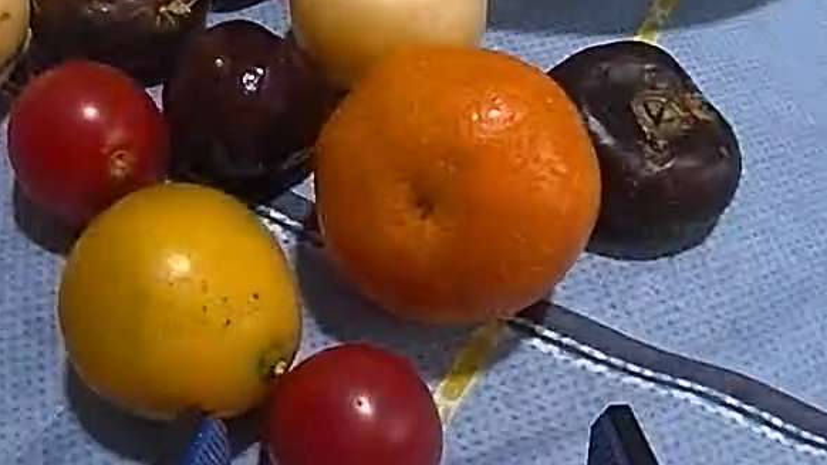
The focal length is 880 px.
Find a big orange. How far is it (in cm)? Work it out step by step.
Location: (458, 182)
Opposite edges: (316, 185), (598, 185)
Size in pixels = 598 − 316 = 282 px
Actual size ≈ 4.5 cm
Depth = focal length × actual size ÷ size in pixels = 880 × 4.5 ÷ 282 = 14.0 cm
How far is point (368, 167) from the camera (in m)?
0.134
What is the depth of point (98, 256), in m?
0.121
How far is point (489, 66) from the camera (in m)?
0.137
